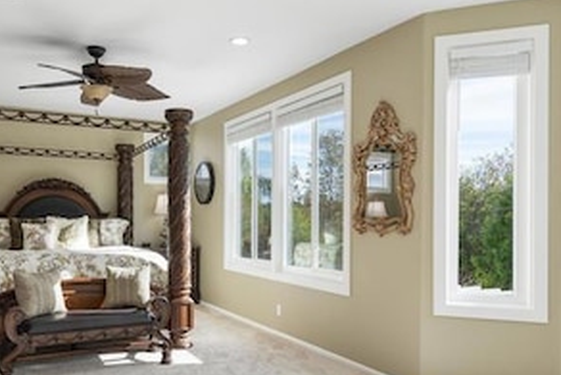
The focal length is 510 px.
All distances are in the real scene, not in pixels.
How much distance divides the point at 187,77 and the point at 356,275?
2.64 m

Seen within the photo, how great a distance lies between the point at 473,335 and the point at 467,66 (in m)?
1.85

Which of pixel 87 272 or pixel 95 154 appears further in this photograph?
pixel 95 154

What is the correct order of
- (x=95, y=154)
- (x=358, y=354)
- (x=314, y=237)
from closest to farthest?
(x=358, y=354) < (x=314, y=237) < (x=95, y=154)

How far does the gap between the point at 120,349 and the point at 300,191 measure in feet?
7.65

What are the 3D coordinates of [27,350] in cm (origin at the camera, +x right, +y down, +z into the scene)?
(-198, 128, 367)

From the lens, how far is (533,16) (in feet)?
11.9

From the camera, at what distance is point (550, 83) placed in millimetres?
3543

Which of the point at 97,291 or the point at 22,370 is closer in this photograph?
the point at 22,370

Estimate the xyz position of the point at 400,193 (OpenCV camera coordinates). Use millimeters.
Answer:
(859, 57, 3874)

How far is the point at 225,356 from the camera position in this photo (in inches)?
173

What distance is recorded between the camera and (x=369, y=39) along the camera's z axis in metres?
4.27

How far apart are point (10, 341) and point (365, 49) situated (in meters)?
3.69

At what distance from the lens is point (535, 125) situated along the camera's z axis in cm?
356

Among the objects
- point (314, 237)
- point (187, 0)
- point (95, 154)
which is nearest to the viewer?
point (187, 0)

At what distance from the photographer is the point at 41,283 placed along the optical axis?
12.7 ft

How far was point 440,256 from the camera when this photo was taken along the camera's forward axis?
3665 millimetres

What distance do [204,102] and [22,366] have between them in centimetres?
371

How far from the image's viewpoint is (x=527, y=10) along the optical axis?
11.9ft

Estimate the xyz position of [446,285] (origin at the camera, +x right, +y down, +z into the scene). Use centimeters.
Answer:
(113, 70, 365)

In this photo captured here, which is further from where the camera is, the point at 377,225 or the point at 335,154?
the point at 335,154

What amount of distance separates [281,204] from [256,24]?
2.08 metres

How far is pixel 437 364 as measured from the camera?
3609 mm
